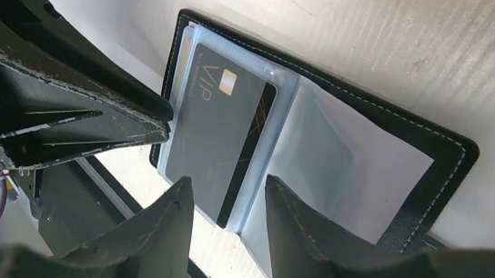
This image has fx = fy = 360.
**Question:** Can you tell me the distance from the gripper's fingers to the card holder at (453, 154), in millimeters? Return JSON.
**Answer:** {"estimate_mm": 84}

